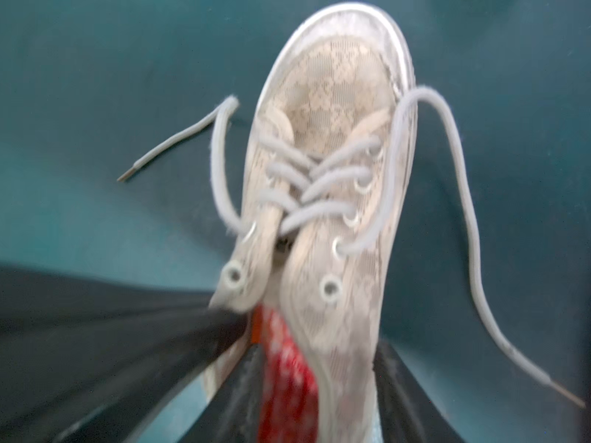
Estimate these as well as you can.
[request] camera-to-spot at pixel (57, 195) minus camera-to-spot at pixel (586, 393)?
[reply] about 4.5 inches
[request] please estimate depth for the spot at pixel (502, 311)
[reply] about 5.5 inches
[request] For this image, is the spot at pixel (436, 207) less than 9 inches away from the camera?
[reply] yes
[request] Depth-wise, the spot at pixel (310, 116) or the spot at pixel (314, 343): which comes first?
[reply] the spot at pixel (314, 343)
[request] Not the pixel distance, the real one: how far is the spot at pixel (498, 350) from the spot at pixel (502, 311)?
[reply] about 0.8 inches
